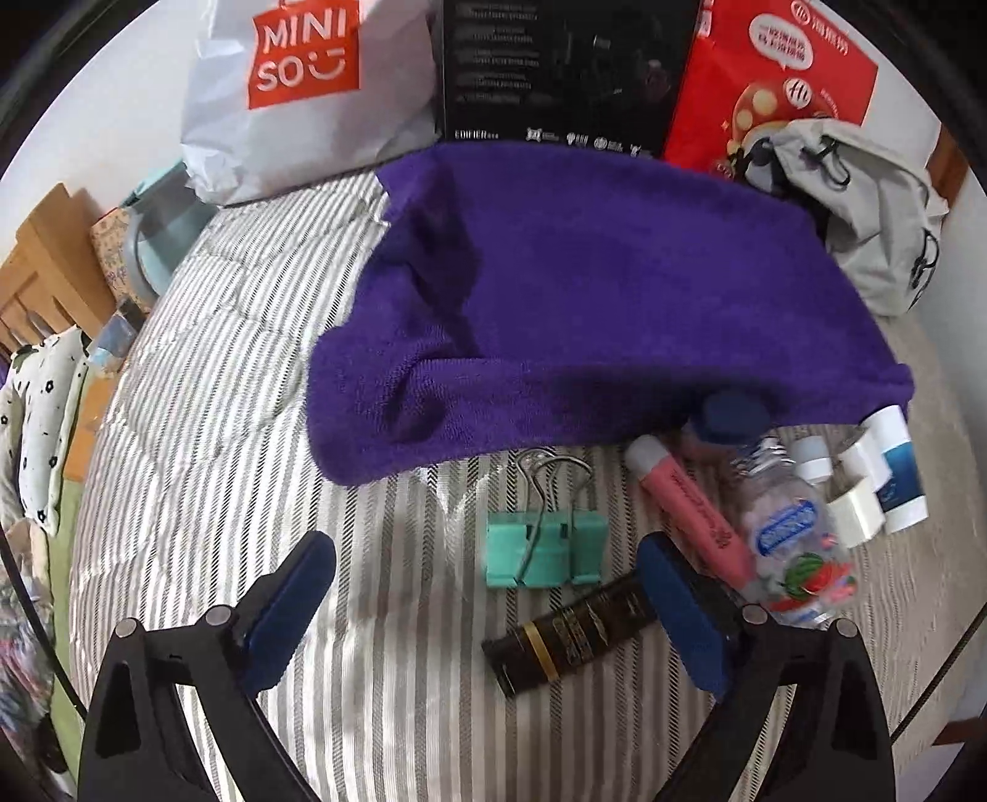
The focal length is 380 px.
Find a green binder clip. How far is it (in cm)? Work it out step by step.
Location: (543, 546)
Endpoints: (488, 517), (605, 519)
Apparent span = √((605 − 488)² + (519 − 517)²) = 117 px
True span ≈ 4.1 cm
Distance = focal length × true span ÷ apparent span = 380 × 4.1 ÷ 117 = 13.3 cm
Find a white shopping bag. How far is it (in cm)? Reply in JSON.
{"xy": [289, 129], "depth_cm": 19.1}
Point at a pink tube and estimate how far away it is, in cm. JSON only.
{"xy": [649, 461], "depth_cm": 14.1}
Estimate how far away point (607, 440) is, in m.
0.151
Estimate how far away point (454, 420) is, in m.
0.138
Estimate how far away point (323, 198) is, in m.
0.248
